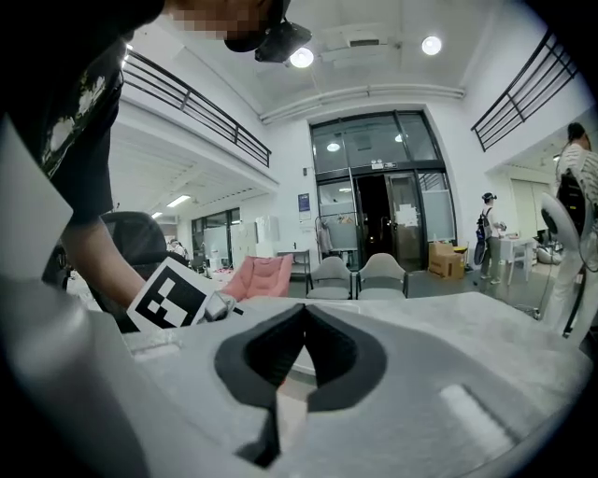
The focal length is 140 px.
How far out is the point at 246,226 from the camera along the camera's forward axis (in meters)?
3.937

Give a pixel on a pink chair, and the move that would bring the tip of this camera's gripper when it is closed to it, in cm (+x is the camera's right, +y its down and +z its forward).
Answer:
[258,277], offset (-51.5, 48.4, 154.6)

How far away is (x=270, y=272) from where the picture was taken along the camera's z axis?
1620mm

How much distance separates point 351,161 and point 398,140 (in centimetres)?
161.8

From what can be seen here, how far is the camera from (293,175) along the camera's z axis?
3.895 meters

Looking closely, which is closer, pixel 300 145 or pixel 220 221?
pixel 300 145

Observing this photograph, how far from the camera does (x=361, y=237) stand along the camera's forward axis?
140.78 inches

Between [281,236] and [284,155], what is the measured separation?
2482mm

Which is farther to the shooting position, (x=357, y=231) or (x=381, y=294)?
(x=357, y=231)

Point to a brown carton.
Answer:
(447, 260)

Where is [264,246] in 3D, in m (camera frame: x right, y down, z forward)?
(-0.983, 0.351, 3.775)

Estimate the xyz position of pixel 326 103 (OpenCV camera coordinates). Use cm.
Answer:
(76.8, -393.6, 331.3)

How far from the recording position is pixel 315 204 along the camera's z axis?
12.148ft

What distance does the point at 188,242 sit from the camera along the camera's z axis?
5810mm

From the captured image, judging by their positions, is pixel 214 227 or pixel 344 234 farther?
pixel 214 227

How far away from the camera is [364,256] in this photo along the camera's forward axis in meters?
3.581

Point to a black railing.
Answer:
(186, 94)

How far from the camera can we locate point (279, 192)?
13.264ft

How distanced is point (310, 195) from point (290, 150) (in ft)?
5.293

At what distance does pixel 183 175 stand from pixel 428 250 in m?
6.267
